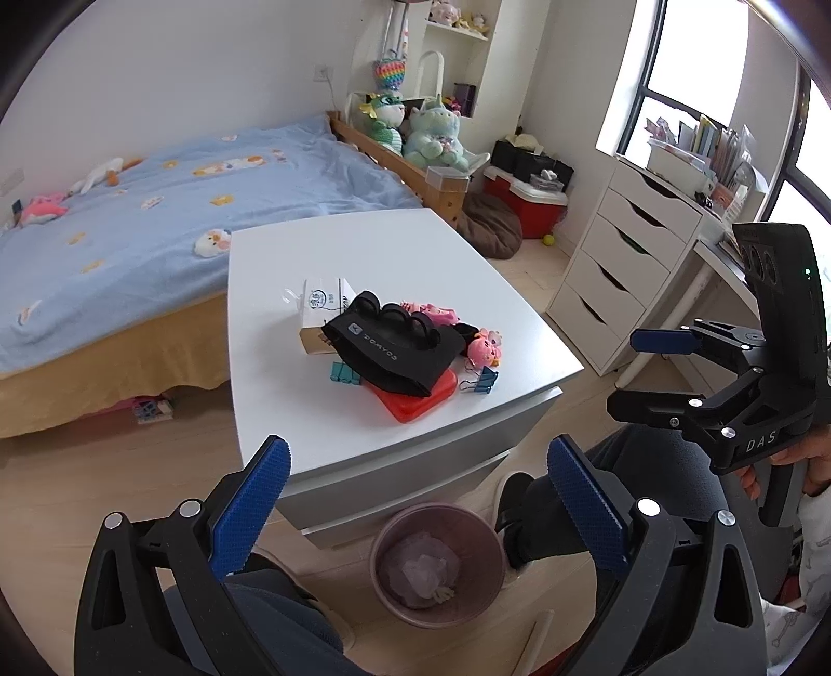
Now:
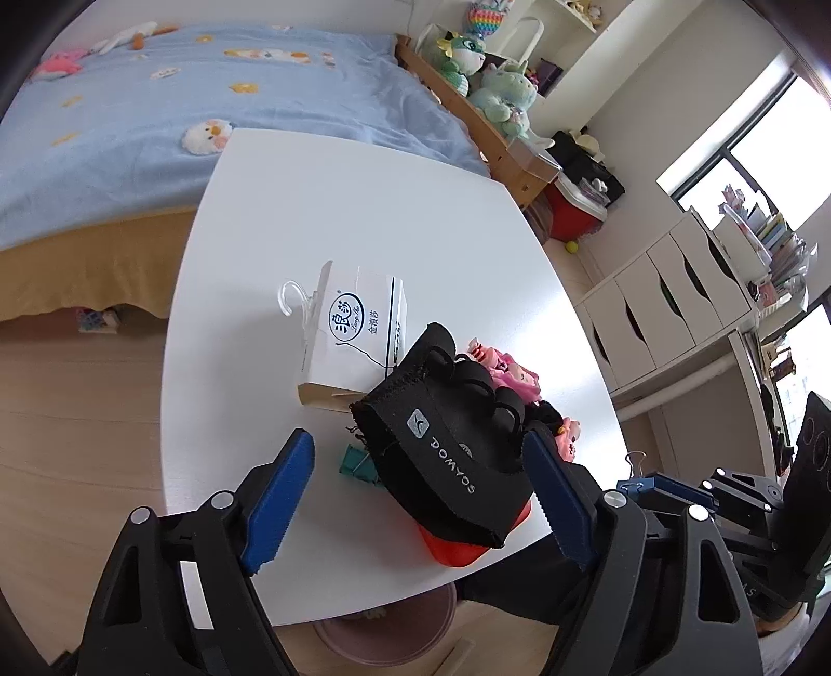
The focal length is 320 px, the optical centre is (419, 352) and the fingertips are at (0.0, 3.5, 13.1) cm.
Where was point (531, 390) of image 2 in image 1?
[446, 317]
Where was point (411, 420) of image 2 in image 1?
[350, 327]
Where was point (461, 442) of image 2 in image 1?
[389, 340]
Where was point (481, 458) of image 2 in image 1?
[403, 346]
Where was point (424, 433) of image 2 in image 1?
[359, 332]
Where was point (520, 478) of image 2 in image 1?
[433, 354]
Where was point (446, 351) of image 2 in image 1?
[372, 301]
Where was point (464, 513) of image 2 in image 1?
[393, 370]
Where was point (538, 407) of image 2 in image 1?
[454, 325]
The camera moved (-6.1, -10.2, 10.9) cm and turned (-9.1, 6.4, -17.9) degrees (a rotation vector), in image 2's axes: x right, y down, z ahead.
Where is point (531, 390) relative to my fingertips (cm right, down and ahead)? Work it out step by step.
Same point in image 1: (446, 317)
Lens distortion: small
Without the rotation = (446, 317) rotated by (9.1, -6.4, 17.9) degrees = (429, 270)
Shift in y = 270 - 390 = -120 px
Pixels from centre = 270 - 352 = -82 px
Depth = (focal length × move down - pixels from centre × move ahead) / shift = (320 × (-10.2) - (-82) × 10.9) / (-120) = (-3264 - (-893.8)) / (-120) = -2370.2 / (-120) = 19.8 cm
Right of the camera ≈ 7.3 cm
Down from the camera ≈ 2.5 cm
Offset = (right, down, depth) - fingertips = (7.3, 2.5, 19.8) - (0.0, 3.5, 13.1) = (7.3, -1.0, 6.7) cm
Would the fingertips close on that exact spot? no
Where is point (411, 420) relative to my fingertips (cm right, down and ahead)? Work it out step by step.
Same point in image 1: (350, 327)
Lens distortion: small
Without the rotation = (350, 327) rotated by (9.1, -6.4, 17.9) degrees = (329, 247)
Shift in y = 247 - 420 = -173 px
Pixels from centre = 247 - 352 = -105 px
Depth = (focal length × move down - pixels from centre × move ahead) / shift = (320 × (-10.2) - (-105) × 10.9) / (-173) = (-3264 - (-1144.5)) / (-173) = -2119.5 / (-173) = 12.3 cm
Right of the camera = (x - centre x) × depth / focal length = (411 - 419) × 12.3 / 320 = -0.3 cm
Down from the camera = (y - centre y) × depth / focal length = (420 - 352) × 12.3 / 320 = 2.6 cm
Offset = (right, down, depth) - fingertips = (-0.3, 2.6, 12.3) - (0.0, 3.5, 13.1) = (-0.3, -0.9, -0.8) cm
Would the fingertips close on that exact spot? maybe
